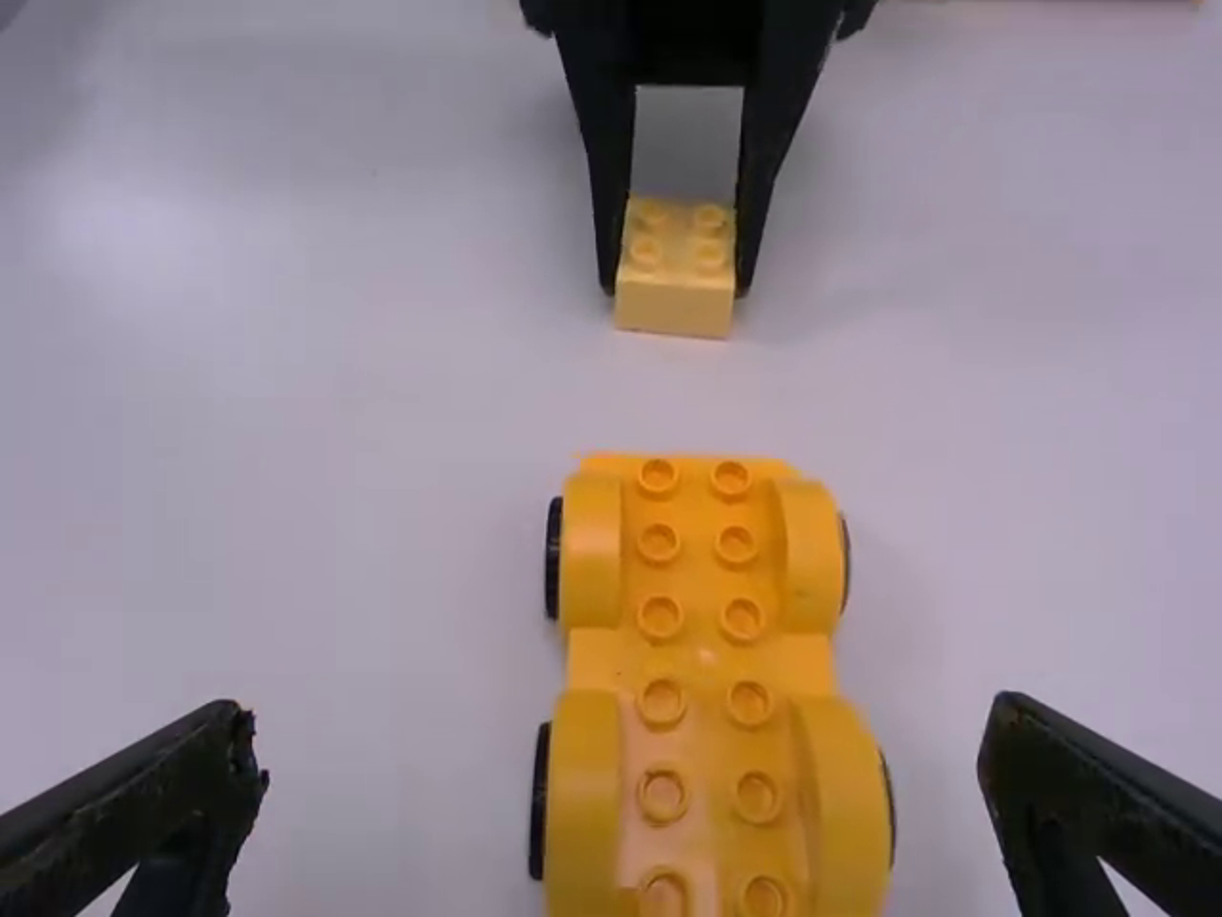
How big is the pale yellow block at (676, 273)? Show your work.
Physical span ≈ 3.8 cm
Edge pixels: (671, 332), (683, 205)
Span in pixels = √((683 - 671)² + (332 - 205)²) = 128 px
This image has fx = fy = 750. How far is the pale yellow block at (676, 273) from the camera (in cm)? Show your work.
Depth = focal length · physical span / span in pixels = 750 · 3.8 / 128 = 22.3 cm
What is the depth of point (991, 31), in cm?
32.3
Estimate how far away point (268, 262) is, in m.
0.228
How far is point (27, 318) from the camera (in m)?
0.213
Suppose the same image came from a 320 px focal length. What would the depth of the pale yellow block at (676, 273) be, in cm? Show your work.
Depth = focal length · physical span / span in pixels = 320 · 3.8 / 128 = 9.5 cm
